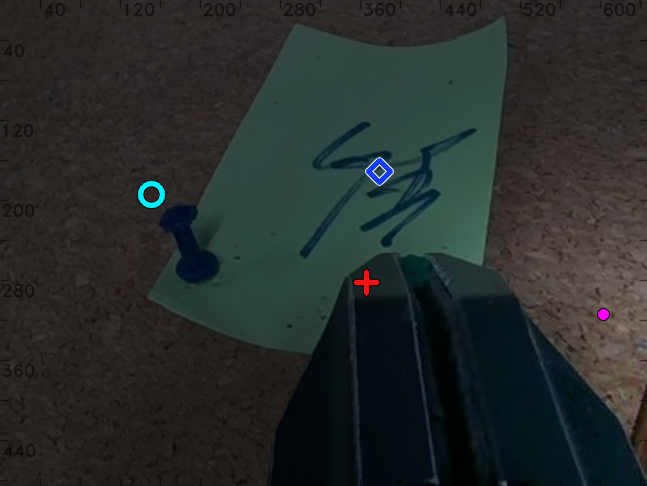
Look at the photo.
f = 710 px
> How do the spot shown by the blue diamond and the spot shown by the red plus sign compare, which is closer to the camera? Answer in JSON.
{"answer": "spot shown by the red plus sign"}
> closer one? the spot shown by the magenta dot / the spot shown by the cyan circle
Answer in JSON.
{"answer": "spot shown by the magenta dot"}
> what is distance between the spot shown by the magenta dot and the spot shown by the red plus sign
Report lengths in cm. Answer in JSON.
{"answer_cm": 4.2}
